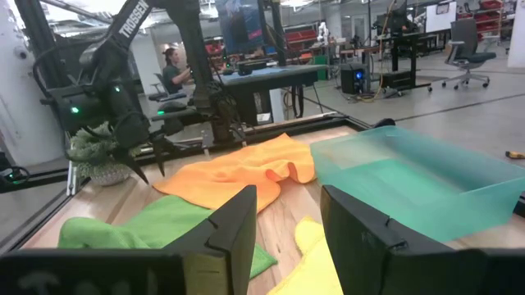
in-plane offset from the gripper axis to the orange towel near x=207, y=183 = 12.1 centimetres left; 19.7 centimetres down
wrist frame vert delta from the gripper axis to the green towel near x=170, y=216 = 20.3 centimetres down
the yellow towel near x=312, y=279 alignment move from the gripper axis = 4.2 centimetres right; 16.9 centimetres down
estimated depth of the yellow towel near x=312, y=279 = 27.6 centimetres
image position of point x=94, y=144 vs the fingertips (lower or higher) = higher
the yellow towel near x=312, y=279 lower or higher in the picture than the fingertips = lower
